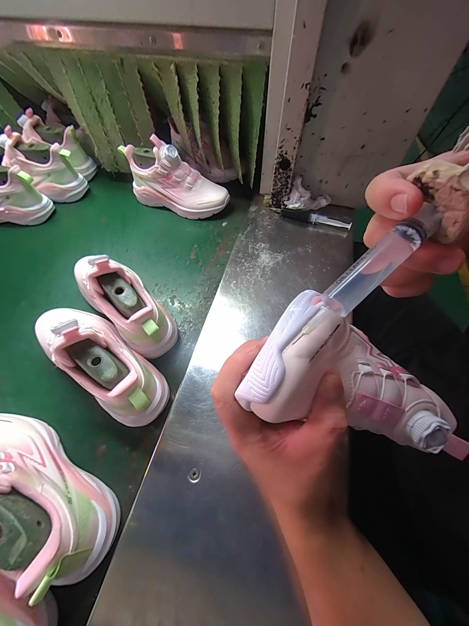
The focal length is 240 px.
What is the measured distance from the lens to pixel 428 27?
0.306 m

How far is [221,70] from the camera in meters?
0.418

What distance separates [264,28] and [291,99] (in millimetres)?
97

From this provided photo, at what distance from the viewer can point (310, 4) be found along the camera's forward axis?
0.970 ft

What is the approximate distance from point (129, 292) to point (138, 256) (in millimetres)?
221

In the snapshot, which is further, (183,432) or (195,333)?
(195,333)

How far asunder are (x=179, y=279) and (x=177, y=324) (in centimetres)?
10.7

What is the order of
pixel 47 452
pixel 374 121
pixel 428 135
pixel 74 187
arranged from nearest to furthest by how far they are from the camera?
pixel 47 452
pixel 374 121
pixel 74 187
pixel 428 135

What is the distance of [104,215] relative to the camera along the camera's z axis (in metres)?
0.604

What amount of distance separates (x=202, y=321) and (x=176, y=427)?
7.22 inches

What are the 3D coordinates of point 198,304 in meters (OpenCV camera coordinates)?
(-0.068, -0.016, 0.451)

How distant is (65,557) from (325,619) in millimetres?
217

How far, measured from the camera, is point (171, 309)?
450 millimetres

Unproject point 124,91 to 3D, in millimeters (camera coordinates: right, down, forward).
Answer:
(-228, -459, 489)

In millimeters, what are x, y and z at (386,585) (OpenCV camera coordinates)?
(123, 220, 191)

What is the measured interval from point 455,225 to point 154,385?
0.332 m

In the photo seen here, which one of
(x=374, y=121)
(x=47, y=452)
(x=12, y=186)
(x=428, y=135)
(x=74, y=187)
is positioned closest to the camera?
(x=47, y=452)

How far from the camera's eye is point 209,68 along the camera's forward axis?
0.418 m

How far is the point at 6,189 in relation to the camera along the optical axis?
51.5cm

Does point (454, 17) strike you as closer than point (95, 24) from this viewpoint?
Yes

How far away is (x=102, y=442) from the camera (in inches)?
13.04

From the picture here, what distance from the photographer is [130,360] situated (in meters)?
0.312

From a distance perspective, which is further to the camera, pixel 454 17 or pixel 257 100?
pixel 257 100
